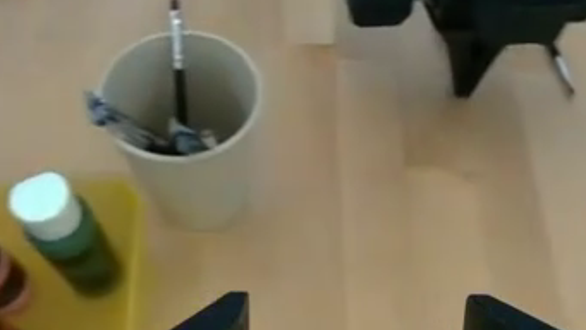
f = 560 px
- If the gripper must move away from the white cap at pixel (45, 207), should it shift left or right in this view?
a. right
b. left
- a.
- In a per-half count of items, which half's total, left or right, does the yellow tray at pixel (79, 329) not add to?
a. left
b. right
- b.
